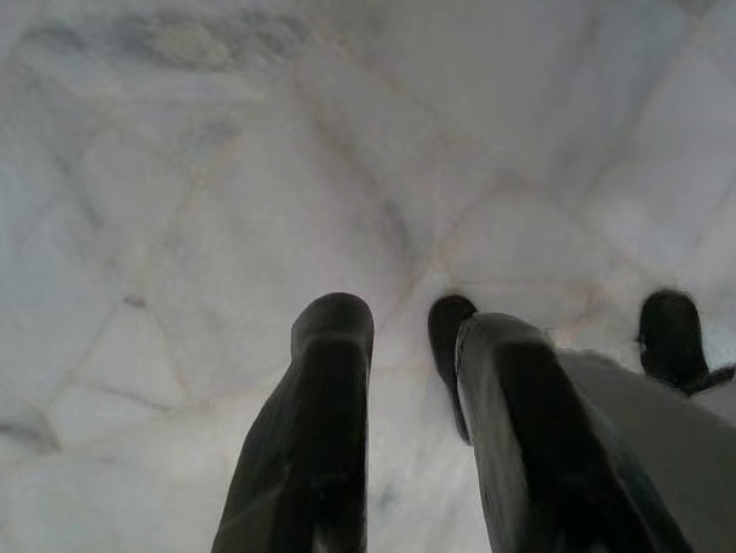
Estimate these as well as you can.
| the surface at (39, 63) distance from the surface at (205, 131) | 24.6 cm |
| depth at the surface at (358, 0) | 63.0 cm |
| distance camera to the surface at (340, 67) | 63.6 cm |
